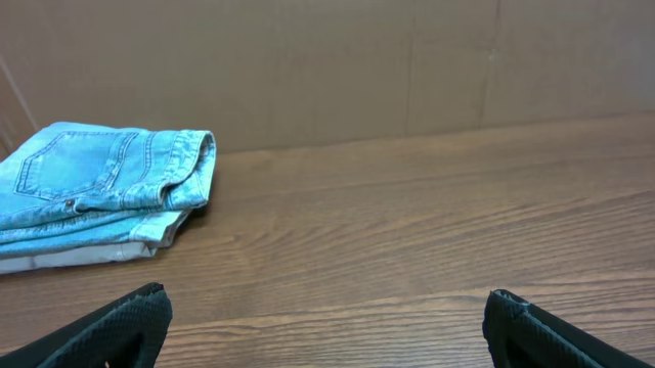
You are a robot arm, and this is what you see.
### What is the Euclidean distance from the gripper fingertips to the shorts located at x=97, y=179? A rough figure will do.
Estimated at 43 centimetres.

